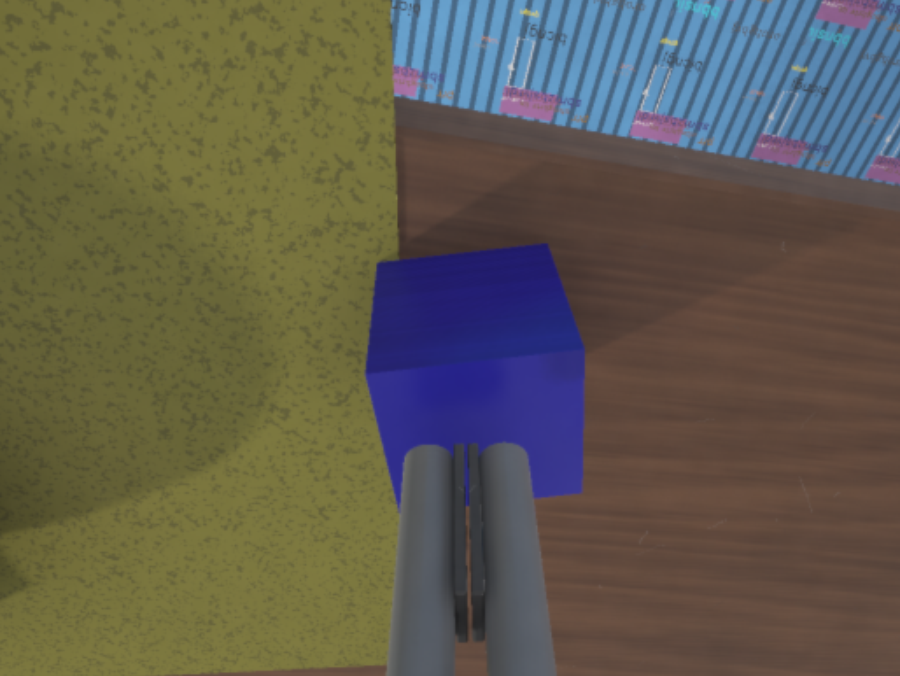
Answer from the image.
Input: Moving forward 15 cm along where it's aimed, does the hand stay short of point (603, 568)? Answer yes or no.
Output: No
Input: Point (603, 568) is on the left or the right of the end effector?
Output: Right
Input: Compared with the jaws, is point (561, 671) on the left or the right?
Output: Right
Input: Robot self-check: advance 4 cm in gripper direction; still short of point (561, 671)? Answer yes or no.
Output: Yes
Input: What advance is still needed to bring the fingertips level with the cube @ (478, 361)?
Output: 1.3 cm
